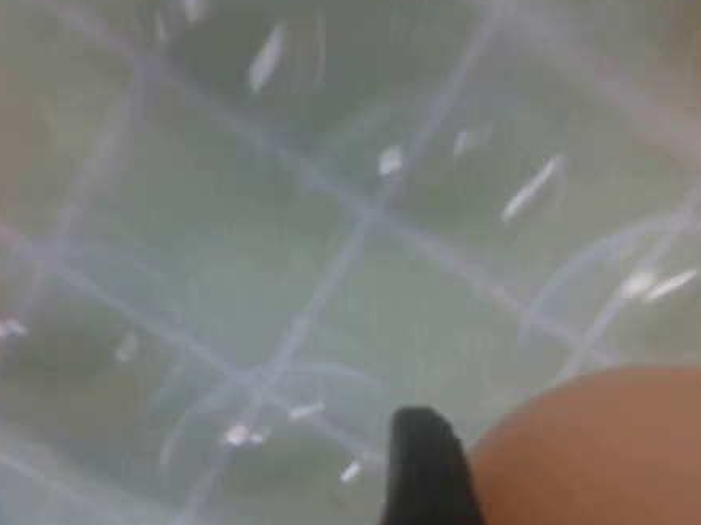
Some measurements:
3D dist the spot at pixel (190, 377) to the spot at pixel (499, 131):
7.5 centimetres
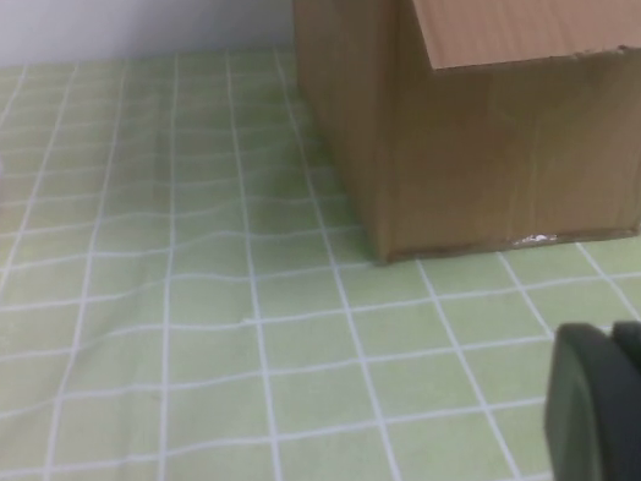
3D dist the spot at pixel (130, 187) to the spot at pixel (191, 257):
10.4 centimetres
